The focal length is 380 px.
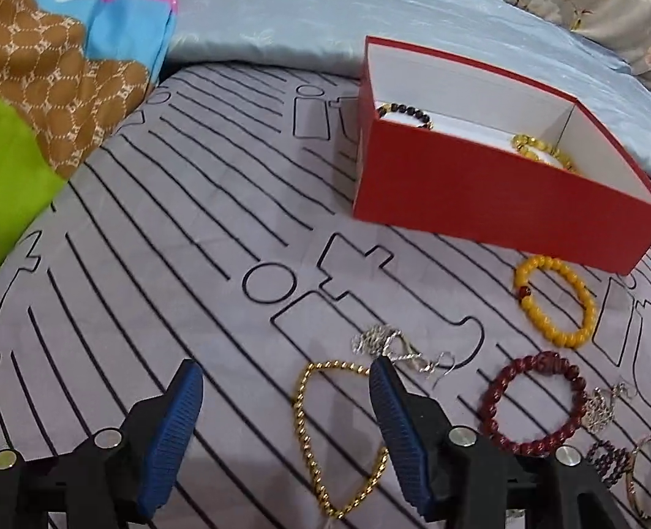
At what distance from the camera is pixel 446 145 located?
0.176 metres

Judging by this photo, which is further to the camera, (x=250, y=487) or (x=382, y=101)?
(x=382, y=101)

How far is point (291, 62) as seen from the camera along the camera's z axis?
1.145 ft

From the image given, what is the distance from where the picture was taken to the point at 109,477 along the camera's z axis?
5.8 centimetres

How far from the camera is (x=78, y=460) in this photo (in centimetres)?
5.9

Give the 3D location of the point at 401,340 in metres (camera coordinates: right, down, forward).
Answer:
(0.036, 0.035, 0.172)

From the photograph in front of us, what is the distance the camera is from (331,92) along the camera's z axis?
1.108 feet

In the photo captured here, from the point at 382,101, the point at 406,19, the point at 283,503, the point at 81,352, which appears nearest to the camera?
the point at 283,503

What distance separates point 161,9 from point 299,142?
0.952 ft

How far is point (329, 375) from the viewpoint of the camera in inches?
6.13

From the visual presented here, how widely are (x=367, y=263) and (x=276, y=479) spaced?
0.385 feet

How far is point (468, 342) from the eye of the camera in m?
0.176

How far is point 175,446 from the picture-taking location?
0.083m

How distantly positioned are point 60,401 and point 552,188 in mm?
269

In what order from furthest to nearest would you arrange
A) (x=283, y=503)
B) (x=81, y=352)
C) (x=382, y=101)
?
1. (x=382, y=101)
2. (x=81, y=352)
3. (x=283, y=503)

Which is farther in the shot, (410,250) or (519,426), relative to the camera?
(410,250)

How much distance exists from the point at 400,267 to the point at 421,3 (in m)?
0.731

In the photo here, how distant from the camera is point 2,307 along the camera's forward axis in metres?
0.144

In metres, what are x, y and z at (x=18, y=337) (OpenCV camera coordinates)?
(-0.149, 0.036, 0.137)

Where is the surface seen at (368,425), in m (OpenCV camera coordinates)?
(0.019, 0.065, 0.144)

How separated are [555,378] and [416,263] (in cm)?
10.2

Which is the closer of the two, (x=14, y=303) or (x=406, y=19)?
(x=14, y=303)

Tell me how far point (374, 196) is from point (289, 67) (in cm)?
23.6
